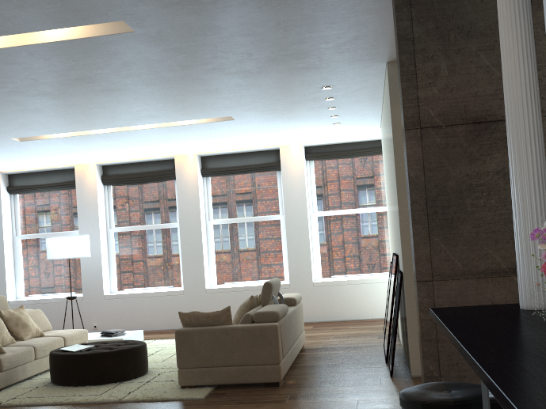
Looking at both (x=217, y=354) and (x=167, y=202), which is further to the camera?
(x=167, y=202)

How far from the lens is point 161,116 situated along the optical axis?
8560 mm

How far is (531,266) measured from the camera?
3.34m

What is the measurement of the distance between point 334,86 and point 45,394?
4362 millimetres

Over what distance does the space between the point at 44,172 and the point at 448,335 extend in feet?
36.6

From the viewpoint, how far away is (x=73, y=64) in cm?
600

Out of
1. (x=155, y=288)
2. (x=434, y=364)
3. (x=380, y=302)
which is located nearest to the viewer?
(x=434, y=364)

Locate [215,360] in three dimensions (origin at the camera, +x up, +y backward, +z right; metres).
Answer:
(-1.48, -6.63, -0.55)

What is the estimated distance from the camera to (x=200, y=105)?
810 cm

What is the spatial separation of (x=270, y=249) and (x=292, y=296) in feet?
12.1

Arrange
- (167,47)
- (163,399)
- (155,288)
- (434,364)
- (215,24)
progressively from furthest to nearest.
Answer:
1. (155,288)
2. (163,399)
3. (167,47)
4. (215,24)
5. (434,364)

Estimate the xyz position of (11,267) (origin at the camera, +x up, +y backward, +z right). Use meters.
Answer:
(-1.16, -12.73, -4.79)

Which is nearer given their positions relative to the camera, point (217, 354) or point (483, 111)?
point (483, 111)

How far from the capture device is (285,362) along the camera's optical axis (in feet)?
22.8

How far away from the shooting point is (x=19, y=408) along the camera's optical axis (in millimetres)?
6339

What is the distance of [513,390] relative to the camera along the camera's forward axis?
5.55 ft

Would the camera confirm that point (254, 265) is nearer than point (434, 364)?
No

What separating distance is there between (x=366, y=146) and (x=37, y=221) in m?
6.13

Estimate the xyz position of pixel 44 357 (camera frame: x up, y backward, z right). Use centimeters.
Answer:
(-181, -817, -269)

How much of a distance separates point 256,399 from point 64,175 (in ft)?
26.0

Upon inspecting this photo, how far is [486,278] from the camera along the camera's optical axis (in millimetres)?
4574

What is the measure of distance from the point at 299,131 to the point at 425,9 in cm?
583

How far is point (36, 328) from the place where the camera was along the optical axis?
8.71 m
